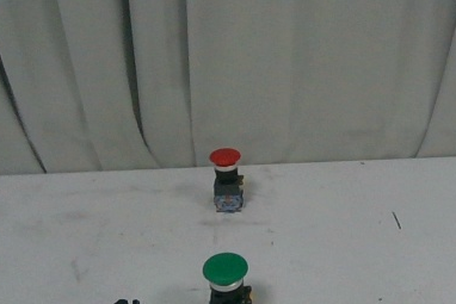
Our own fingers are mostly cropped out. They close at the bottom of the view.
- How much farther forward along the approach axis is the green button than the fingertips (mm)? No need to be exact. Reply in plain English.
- Close to 252 mm.
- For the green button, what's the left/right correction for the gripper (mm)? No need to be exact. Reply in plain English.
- Best guess: 50 mm left.
